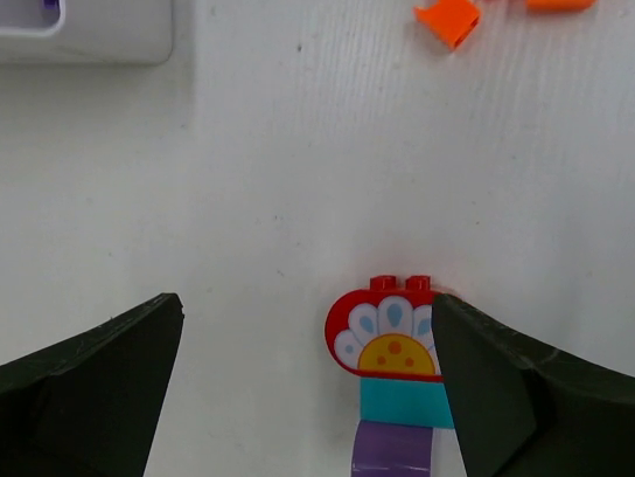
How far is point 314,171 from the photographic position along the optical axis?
224 mm

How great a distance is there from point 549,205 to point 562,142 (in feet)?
0.086

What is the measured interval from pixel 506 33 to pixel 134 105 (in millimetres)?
186

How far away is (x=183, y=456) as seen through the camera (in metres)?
0.289

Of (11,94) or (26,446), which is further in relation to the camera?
(11,94)

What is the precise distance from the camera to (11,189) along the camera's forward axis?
28.9cm

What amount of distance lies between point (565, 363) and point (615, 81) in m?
0.143

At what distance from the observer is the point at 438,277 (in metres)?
0.215

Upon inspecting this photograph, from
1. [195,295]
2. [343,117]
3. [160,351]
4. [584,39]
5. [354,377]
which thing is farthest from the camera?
[195,295]

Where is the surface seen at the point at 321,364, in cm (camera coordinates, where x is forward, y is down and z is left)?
(24.4, 6.8, -0.2)

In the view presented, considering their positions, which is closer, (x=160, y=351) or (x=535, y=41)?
(x=160, y=351)

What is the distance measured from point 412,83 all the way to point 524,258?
92 mm

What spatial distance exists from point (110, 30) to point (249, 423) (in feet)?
0.704

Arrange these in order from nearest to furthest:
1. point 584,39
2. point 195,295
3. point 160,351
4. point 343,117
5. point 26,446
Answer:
point 26,446
point 160,351
point 584,39
point 343,117
point 195,295

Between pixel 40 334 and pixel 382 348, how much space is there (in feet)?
0.804

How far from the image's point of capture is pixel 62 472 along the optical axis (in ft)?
0.271

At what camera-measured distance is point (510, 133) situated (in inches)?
7.61

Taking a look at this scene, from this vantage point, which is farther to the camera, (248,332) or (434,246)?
(248,332)

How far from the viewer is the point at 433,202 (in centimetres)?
20.9

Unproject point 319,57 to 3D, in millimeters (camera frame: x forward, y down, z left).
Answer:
(213, -83, -1)

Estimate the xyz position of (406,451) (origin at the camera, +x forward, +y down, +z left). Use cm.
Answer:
(18.3, 8.7, -3.6)

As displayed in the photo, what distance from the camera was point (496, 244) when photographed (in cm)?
20.4

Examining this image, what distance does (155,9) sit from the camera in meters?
0.218
